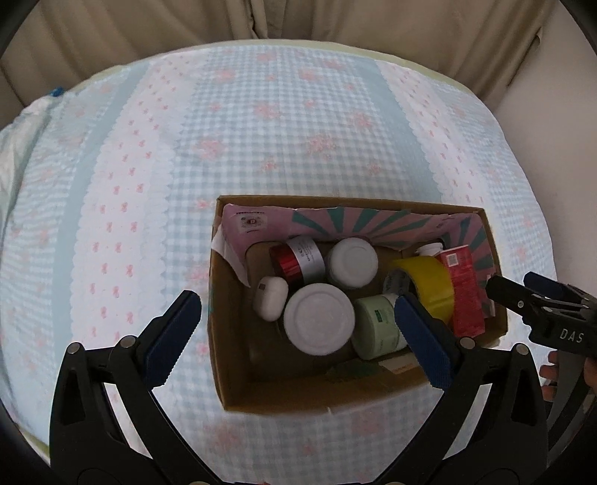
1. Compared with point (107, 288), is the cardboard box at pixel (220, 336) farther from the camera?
no
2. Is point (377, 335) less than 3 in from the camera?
no
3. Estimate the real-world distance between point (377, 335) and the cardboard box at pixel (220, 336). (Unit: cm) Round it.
13 cm
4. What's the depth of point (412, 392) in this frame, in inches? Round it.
8 in
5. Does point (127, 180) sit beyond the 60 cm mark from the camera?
no
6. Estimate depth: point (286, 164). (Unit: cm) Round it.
30 cm
